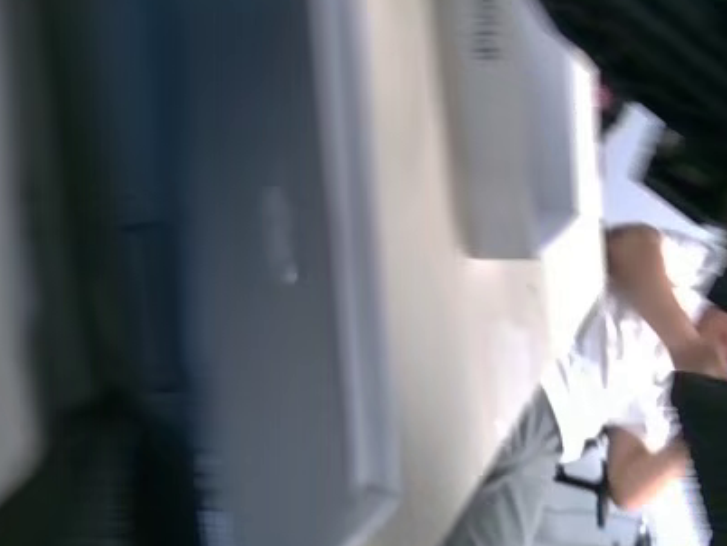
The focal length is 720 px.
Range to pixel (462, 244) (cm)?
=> 26.2 cm.
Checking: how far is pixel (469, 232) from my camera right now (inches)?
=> 10.3 in.
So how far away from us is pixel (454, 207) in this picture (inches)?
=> 10.0 in.
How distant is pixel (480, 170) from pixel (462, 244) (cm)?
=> 2.8 cm.
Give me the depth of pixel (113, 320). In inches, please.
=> 3.3 in.
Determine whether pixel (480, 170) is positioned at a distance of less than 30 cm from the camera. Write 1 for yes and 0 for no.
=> 1
